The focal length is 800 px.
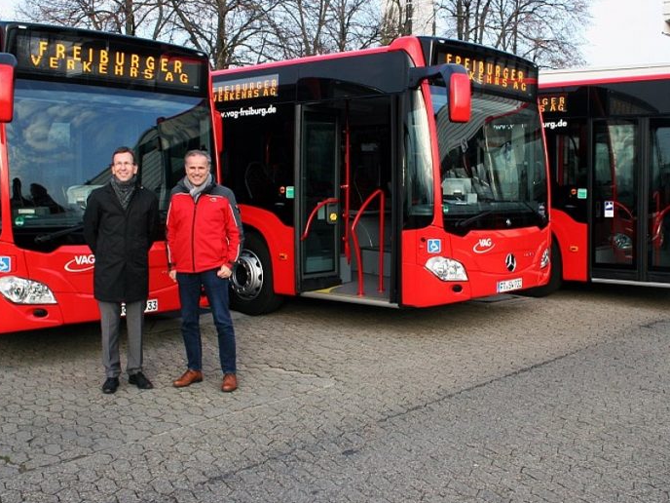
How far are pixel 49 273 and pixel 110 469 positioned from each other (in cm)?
247

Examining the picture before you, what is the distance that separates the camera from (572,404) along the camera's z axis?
5.65 m

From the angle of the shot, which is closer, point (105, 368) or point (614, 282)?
point (105, 368)

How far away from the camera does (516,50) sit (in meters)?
28.8

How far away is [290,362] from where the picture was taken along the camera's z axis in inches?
274

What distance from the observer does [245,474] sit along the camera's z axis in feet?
14.5

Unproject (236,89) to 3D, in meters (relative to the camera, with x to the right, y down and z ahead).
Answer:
(-1.19, -1.96, 9.71)

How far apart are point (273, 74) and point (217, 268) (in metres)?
3.95

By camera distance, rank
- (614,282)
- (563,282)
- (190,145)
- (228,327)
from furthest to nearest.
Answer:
(563,282) > (614,282) > (190,145) > (228,327)

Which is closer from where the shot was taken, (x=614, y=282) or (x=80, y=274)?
(x=80, y=274)

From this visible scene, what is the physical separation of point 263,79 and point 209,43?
40.0ft

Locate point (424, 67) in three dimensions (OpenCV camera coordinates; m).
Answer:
(0.85, -1.76, 7.58)

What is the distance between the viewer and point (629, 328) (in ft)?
27.8

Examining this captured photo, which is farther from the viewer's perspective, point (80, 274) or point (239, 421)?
point (80, 274)

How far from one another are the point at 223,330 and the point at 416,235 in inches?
98.7

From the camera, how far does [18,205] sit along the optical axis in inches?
254

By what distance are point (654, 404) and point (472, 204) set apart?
9.69ft

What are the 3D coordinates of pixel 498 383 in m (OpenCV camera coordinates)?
(1.27, 1.03, 6.21)

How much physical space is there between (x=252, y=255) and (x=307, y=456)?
197 inches

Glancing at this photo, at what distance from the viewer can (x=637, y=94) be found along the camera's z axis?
9702 mm

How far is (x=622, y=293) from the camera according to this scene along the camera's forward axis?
10.9m

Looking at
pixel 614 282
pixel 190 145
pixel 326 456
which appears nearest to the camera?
pixel 326 456

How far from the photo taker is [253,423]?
208 inches
